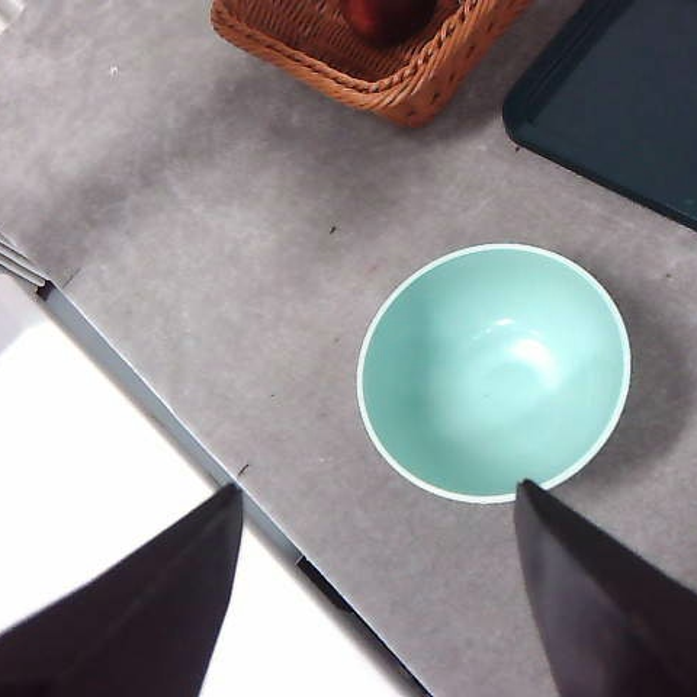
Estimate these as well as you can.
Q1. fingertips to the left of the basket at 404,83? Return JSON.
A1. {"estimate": true}

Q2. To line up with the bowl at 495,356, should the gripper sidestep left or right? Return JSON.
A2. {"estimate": "right"}

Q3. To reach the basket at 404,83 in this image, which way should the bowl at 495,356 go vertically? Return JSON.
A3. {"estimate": "up"}

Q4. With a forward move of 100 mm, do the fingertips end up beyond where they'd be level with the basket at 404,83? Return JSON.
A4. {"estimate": false}

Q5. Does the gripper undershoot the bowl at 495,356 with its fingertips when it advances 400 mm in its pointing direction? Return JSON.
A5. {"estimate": false}

